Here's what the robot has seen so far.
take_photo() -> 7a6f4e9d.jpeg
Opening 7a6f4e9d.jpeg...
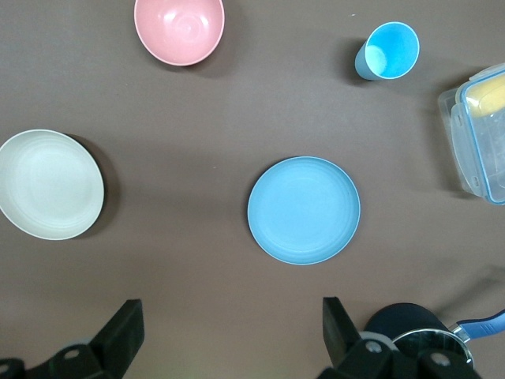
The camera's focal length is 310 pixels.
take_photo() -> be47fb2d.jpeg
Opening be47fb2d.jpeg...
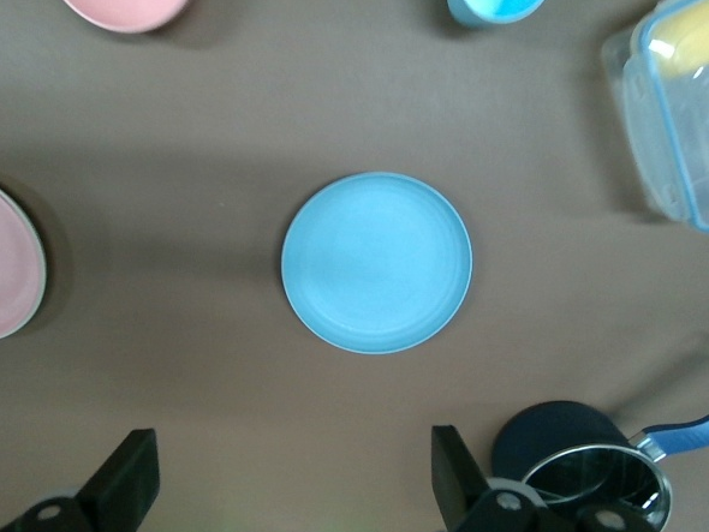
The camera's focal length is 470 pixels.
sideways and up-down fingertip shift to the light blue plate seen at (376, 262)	Right 6.8 cm / up 2.1 cm.
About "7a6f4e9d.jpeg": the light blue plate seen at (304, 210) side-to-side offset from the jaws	Right 10.6 cm.
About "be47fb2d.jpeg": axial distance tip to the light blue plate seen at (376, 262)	35.1 cm.
